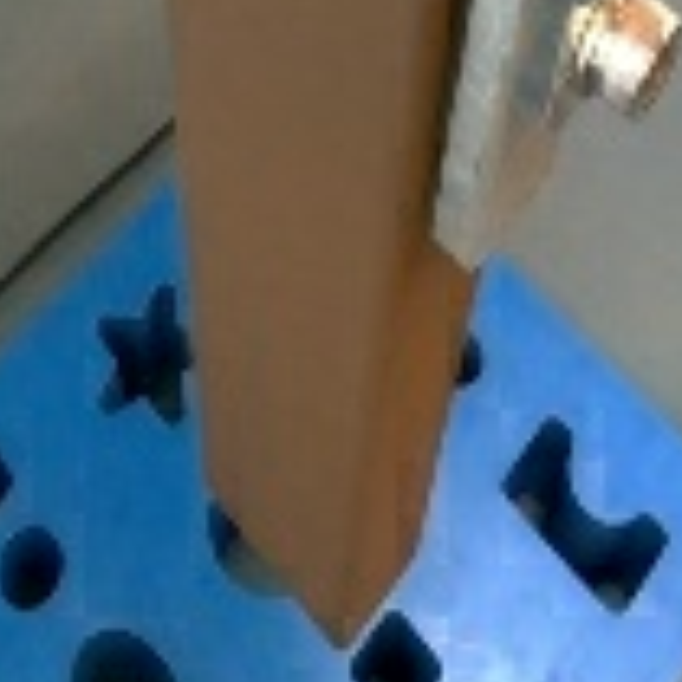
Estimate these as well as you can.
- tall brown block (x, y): (308, 172)
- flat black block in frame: no
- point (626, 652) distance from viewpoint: 33.2 centimeters
